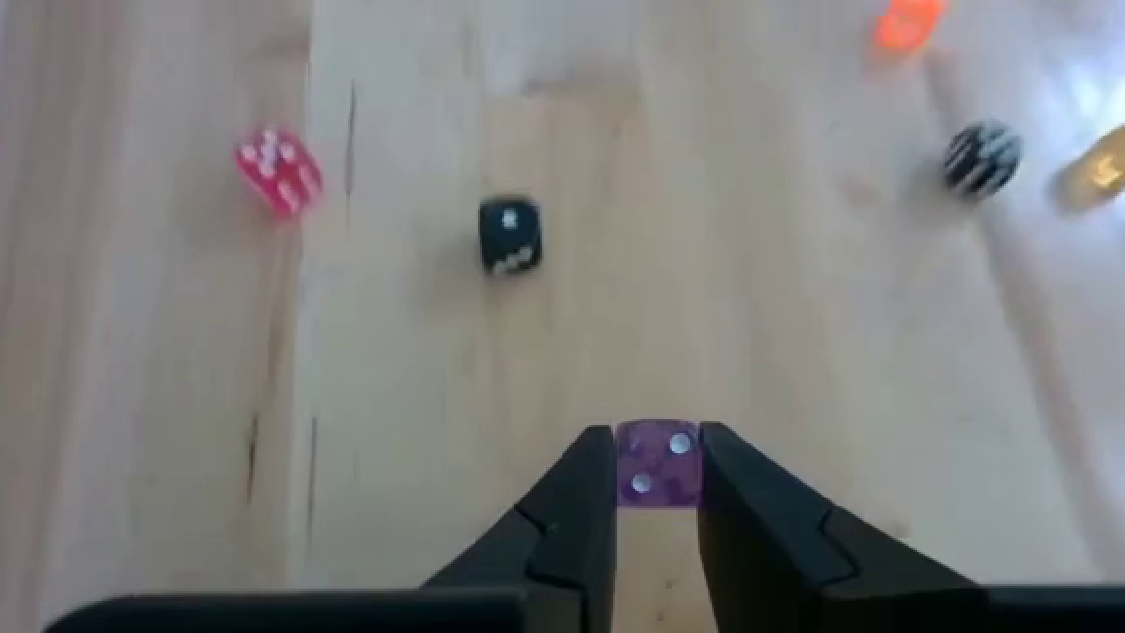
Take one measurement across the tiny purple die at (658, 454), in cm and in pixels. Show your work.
True span: about 1.4 cm
Edges: (658, 420), (658, 507)
Span in the image = 507 - 420 = 87 px
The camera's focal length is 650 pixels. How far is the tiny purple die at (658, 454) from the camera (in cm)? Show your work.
Distance from the camera = focal length * true span / span in the image = 650 * 1.4 / 87 = 10.5 cm
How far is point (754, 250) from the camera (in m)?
0.17
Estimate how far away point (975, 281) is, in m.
0.17
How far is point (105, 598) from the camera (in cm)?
12.5
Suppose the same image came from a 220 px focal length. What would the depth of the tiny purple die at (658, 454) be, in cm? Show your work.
Distance from the camera = focal length * true span / span in the image = 220 * 1.4 / 87 = 3.5 cm
